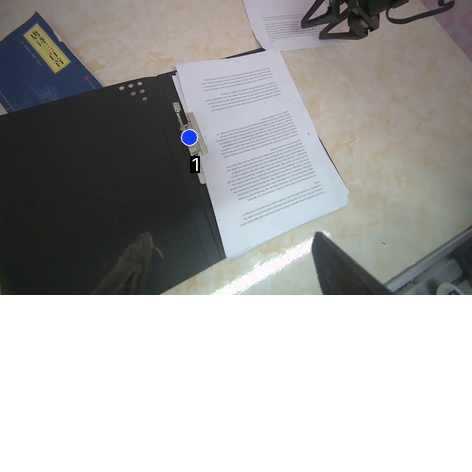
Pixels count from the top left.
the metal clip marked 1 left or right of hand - left
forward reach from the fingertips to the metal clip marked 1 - 19.3 centimetres
